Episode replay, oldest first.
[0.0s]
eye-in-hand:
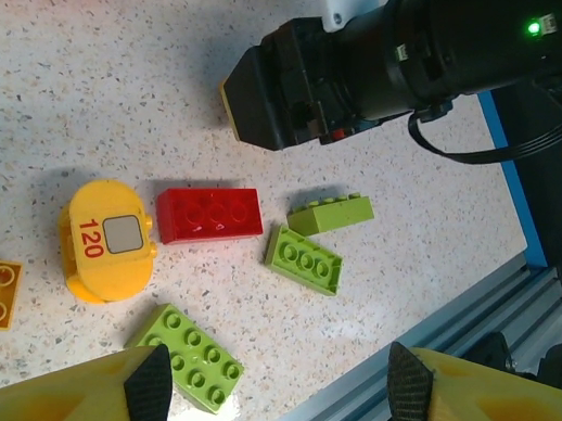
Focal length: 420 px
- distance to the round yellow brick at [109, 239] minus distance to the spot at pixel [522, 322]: -304 mm.
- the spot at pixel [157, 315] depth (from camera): 237 mm.
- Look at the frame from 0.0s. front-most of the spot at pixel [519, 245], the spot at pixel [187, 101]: The spot at pixel [187, 101].
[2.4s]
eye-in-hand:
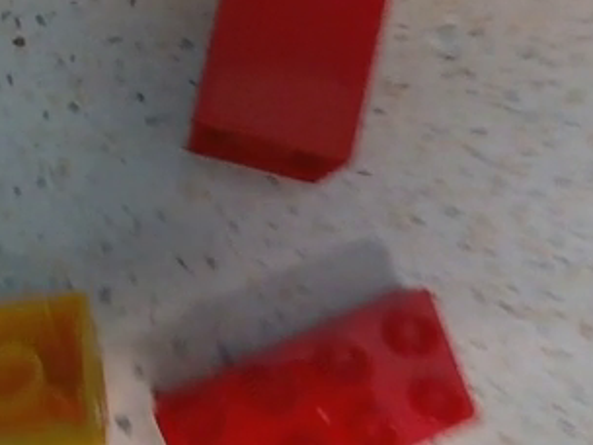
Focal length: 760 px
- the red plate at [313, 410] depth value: 154 mm.
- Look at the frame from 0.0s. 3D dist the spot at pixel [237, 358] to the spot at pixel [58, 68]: 211 mm.
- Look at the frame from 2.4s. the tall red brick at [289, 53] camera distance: 147 mm.
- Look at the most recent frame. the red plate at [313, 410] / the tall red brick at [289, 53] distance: 71 mm.
